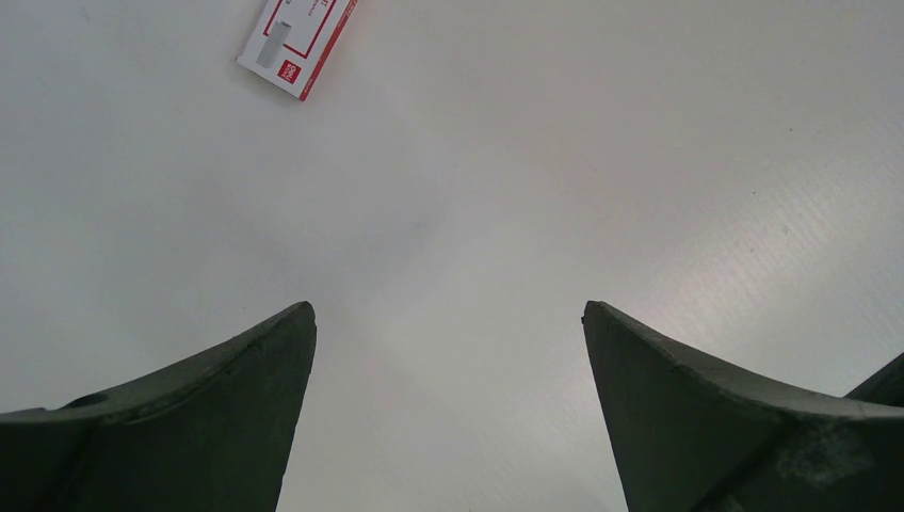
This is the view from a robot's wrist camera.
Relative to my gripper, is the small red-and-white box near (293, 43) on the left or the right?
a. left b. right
a
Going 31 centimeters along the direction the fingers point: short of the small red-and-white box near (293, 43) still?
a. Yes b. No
b
